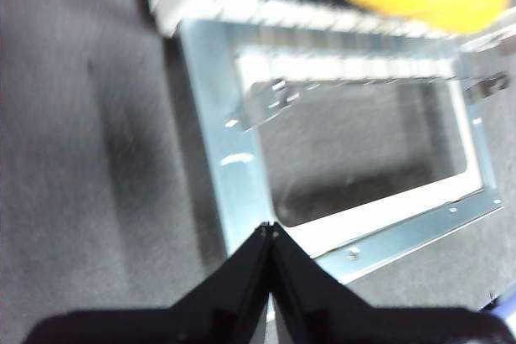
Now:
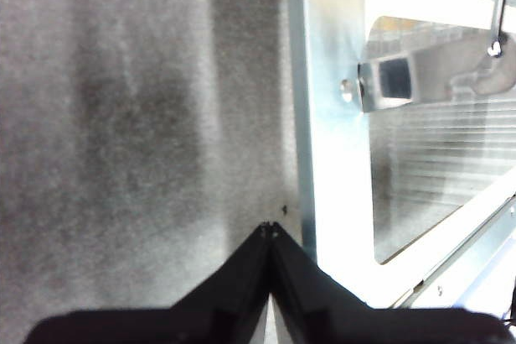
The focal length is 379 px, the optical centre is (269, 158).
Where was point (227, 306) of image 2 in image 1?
on the gripper
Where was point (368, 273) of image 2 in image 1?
[305, 238]
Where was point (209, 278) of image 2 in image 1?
on the gripper
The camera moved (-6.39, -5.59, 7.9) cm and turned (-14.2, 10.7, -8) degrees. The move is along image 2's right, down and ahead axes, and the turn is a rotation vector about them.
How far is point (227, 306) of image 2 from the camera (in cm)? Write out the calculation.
Match in image 1: it moves with the camera, so can't triangulate
Depth ≈ 7.9 cm
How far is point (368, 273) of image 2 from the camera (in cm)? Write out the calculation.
Match in image 1: (305, 238)
Lens distortion: small
Without the rotation = (305, 238) rotated by (14.2, -10.7, 8) degrees = (229, 142)
Disparity in x = 229 - 368 = -139 px
Pixels from centre = 229 - 269 = -40 px
Depth = (focal length · move right - pixels from centre · move ahead) / disparity = (379 · (-6.39) - (-40) · 7.9) / (-139) = (-2421.81 - (-316)) / (-139) = -2105.81 / (-139) = 15.1 cm
